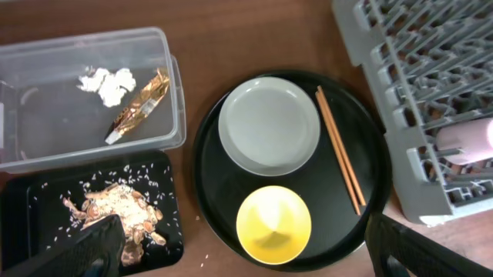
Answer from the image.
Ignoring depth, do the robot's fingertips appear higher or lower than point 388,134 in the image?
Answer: Lower.
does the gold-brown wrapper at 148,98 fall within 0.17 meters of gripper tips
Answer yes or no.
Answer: No.
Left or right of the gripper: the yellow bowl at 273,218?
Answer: right
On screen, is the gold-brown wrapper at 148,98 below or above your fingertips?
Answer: Above.
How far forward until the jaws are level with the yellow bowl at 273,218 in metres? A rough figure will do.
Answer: 0.26
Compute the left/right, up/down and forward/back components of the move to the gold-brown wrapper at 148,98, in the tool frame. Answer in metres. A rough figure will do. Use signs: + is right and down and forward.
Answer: -0.18, 0.06, 0.37
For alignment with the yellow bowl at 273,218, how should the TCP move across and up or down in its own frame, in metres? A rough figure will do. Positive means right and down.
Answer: 0.05, 0.25
